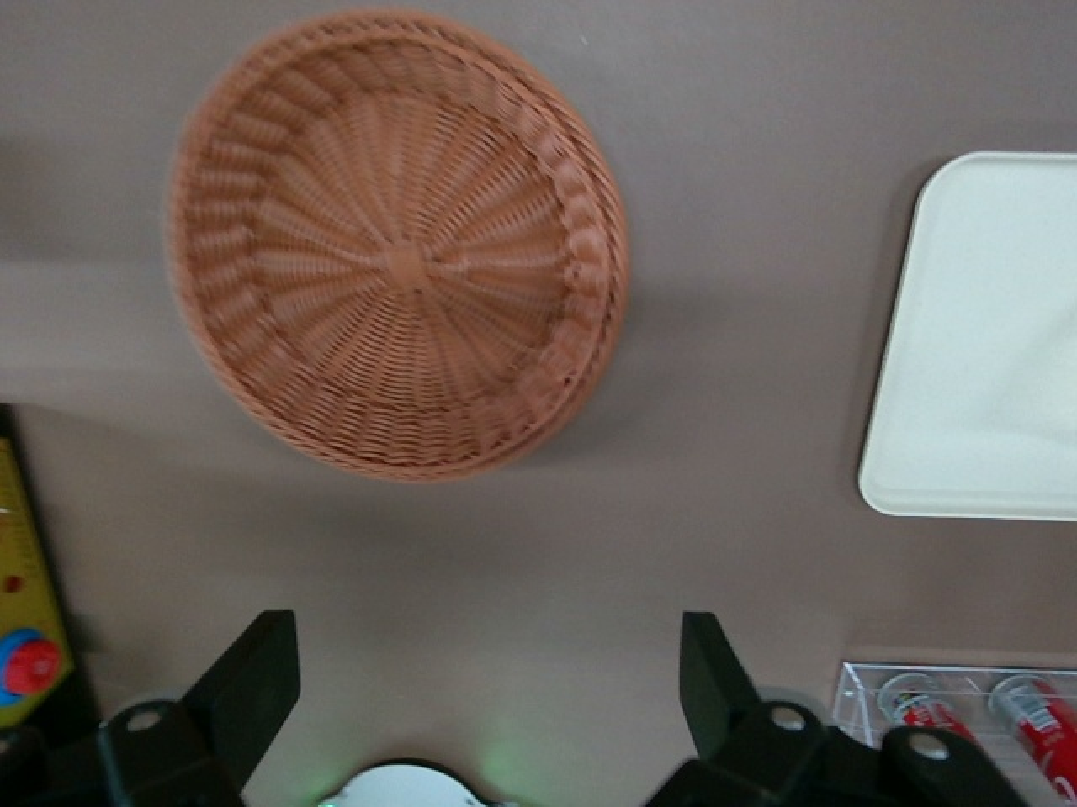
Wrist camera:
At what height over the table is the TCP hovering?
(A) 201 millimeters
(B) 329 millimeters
B
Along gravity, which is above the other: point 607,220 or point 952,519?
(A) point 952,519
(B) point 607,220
B
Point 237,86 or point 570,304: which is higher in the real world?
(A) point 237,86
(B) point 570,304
A
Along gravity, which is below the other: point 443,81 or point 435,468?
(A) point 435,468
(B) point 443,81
B
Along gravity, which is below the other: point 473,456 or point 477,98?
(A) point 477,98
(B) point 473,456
A
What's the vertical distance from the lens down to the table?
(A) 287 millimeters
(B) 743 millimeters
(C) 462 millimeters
C
